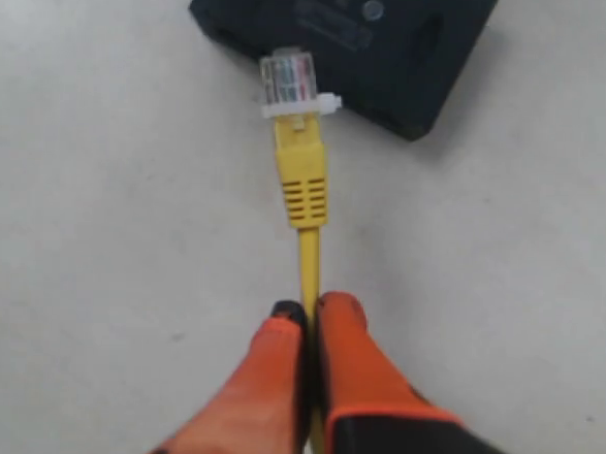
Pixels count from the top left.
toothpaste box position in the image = No toothpaste box in this image.
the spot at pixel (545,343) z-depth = 18.5 centimetres.
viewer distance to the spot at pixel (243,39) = 15.5 centimetres.
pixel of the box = (364,23)
